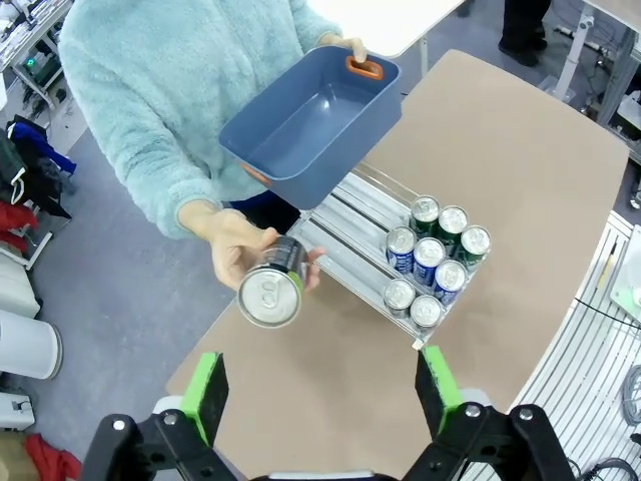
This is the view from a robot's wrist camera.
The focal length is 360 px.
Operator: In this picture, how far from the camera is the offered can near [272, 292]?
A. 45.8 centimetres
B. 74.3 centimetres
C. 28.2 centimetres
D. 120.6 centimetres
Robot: C.
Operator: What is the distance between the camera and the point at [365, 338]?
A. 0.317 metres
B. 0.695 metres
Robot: B.
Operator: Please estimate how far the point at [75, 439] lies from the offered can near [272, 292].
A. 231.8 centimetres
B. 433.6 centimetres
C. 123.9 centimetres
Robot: A.
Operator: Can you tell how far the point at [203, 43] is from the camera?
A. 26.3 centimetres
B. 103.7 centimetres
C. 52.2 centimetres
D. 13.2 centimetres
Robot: C.
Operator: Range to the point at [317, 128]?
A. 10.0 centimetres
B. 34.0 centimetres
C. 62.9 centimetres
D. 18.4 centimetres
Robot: C.
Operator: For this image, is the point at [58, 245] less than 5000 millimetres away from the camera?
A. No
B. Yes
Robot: B.
